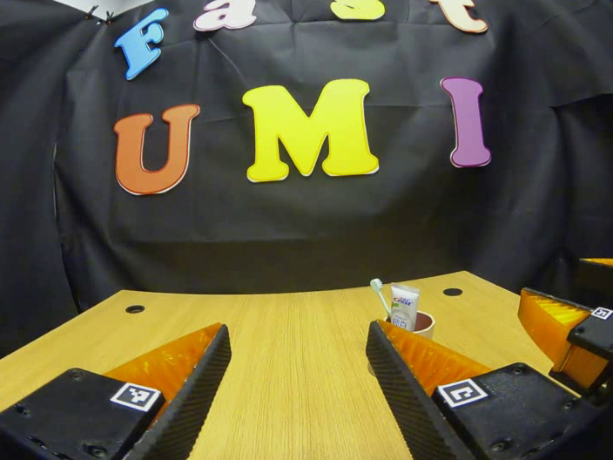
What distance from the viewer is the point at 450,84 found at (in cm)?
56.0

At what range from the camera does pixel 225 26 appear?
0.52m

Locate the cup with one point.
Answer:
[423,324]

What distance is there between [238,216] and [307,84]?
37.2cm

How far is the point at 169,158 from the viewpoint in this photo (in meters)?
0.55

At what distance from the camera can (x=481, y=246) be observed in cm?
60.5

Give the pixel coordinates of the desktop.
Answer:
(294, 382)

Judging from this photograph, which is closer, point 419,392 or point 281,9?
point 419,392

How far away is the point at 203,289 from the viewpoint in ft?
1.92

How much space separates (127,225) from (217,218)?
0.754 ft

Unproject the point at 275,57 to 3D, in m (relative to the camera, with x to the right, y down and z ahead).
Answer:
(-0.071, -0.458, 0.536)

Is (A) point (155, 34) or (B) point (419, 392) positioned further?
(A) point (155, 34)

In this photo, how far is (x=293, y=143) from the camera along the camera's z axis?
1.838 feet

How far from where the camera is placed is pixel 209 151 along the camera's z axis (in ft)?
1.83

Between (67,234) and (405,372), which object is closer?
(405,372)

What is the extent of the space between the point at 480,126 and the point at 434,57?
0.801 feet

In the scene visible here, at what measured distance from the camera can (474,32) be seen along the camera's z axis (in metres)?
0.54

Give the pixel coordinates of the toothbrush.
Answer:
[377,288]

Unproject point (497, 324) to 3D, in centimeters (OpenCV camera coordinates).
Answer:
(30.0, 17.3, 33.9)

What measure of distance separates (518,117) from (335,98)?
0.52 metres
